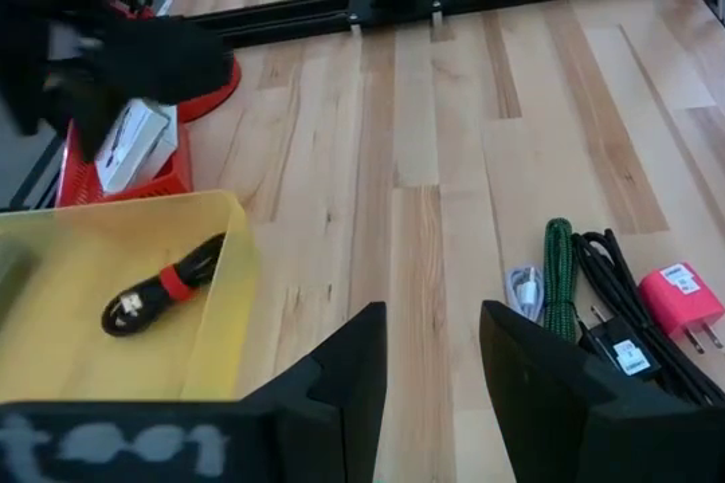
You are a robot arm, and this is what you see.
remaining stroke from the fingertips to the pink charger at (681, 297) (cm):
15.2
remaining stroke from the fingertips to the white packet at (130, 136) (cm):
30.5
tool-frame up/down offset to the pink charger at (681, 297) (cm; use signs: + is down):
6.9
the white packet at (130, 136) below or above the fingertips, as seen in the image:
above
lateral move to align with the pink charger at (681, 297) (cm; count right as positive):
17.0
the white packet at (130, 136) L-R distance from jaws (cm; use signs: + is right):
-25.4
